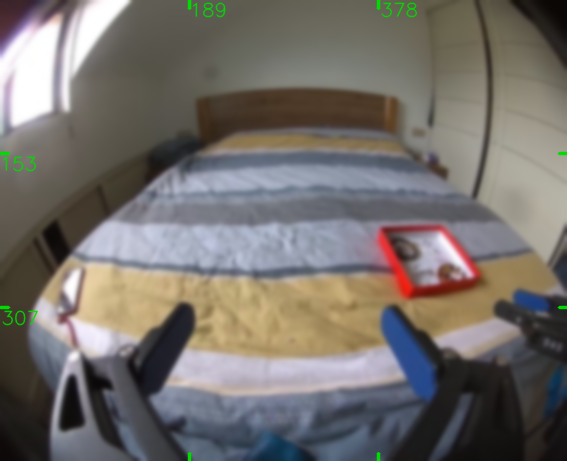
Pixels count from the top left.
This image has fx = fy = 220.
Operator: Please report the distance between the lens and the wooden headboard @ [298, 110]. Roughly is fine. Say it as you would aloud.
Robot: One thousand six hundred sixty-nine millimetres.
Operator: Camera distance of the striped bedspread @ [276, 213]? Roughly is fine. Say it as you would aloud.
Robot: Six hundred forty-six millimetres.
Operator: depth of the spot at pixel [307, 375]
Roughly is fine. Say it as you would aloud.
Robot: Two hundred sixty-one millimetres.
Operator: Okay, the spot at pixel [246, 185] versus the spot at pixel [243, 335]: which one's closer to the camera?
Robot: The spot at pixel [243, 335].
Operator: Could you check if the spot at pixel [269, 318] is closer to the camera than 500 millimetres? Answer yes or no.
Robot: Yes.
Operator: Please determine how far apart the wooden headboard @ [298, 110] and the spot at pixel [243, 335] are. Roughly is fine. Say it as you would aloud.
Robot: One thousand eight hundred seventy-seven millimetres.
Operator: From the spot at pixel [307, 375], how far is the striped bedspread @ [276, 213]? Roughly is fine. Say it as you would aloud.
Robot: Four hundred seventy-two millimetres.
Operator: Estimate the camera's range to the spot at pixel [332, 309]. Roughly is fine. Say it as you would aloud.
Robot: Three hundred fifty-four millimetres.
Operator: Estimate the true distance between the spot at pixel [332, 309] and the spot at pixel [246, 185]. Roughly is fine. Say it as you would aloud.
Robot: Six hundred forty-four millimetres.
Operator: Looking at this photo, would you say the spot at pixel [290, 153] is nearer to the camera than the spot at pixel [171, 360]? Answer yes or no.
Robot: No.
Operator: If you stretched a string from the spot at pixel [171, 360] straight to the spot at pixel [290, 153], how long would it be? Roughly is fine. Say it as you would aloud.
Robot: One thousand three hundred fifty-nine millimetres.
